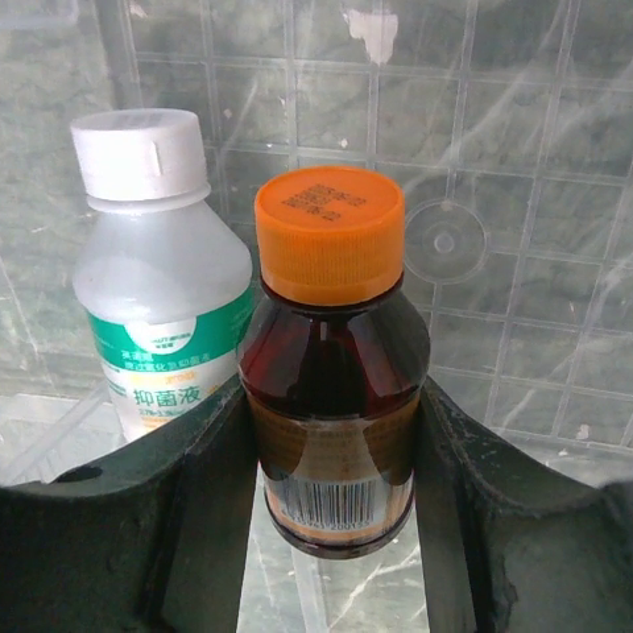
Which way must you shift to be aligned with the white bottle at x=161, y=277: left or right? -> left
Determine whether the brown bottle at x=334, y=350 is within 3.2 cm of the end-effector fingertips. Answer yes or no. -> no
